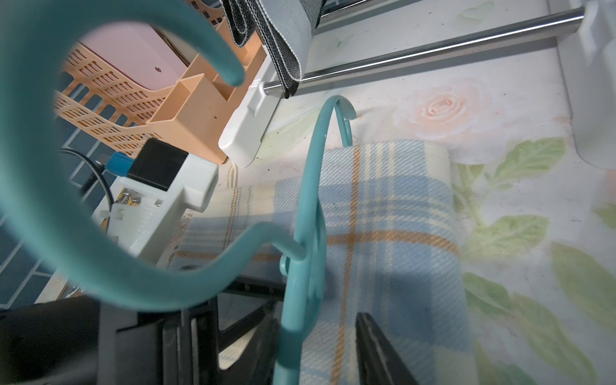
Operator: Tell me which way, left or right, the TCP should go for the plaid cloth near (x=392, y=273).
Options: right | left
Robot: right
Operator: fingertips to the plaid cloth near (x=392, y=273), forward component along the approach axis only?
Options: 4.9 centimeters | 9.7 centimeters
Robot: 4.9 centimeters
